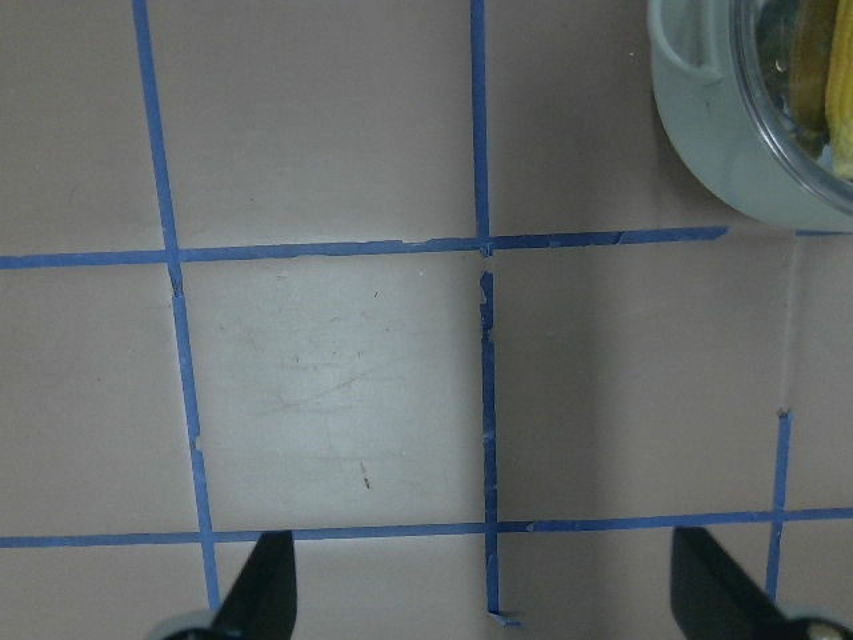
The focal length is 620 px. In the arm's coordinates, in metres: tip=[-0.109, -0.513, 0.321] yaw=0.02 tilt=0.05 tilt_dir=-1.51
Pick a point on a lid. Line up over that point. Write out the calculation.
Lid: at (792, 46)
Going straight down, the gripper lands at: (448, 329)
Gap right in the picture ≈ 0.221 m
Gap up in the picture ≈ 0.188 m
Picture right, in the arm's axes = (cos(yaw), sin(yaw)) = (cos(0.02), sin(0.02)) = (1.000, 0.020)
Picture up, in the arm's axes = (-sin(yaw), cos(yaw)) = (-0.020, 1.000)
Move = gap right · picture right + gap up · picture up = 0.221 · (1.000, 0.020) + 0.188 · (-0.020, 1.000) = (0.217, 0.192) m
New position = tip + move = (-0.109, -0.513) + (0.217, 0.192) = (0.108, -0.321) m
Length of the move = √(0.217² + 0.192²) = 0.290 m
Already lined up (within 0.02 m)? 0.290 ≥ 0.02, so no
